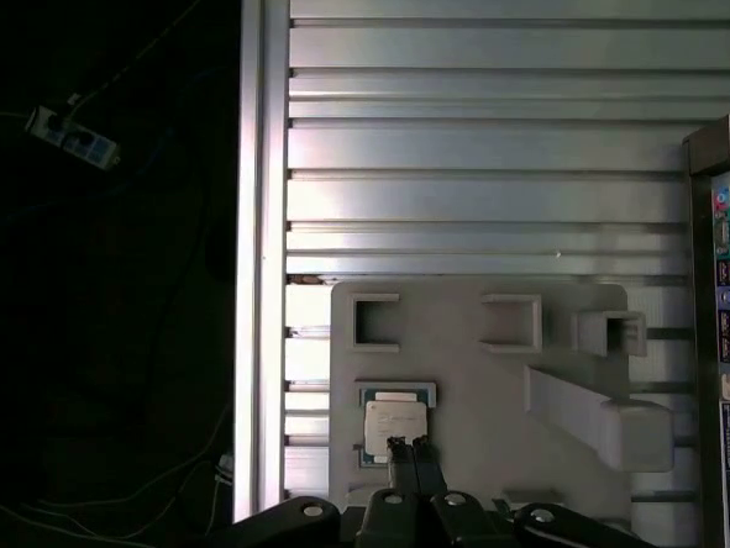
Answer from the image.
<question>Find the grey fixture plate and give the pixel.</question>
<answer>(487, 377)</answer>
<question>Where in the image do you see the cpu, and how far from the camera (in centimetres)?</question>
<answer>(394, 421), 34 cm</answer>
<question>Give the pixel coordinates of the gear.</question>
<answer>No gear in view, so I can't say.</answer>
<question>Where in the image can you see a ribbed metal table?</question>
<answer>(487, 130)</answer>
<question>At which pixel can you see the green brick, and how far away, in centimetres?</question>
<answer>No green brick in view, so I can't say.</answer>
